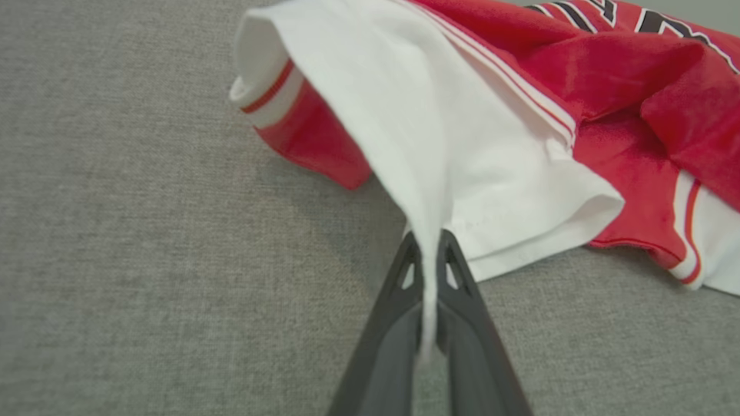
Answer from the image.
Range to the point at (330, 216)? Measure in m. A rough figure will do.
0.13 m.

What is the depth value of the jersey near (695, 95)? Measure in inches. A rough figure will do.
6 in.

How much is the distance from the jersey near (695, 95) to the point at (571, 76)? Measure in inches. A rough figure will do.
2 in.

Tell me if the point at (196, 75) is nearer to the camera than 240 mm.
Yep.

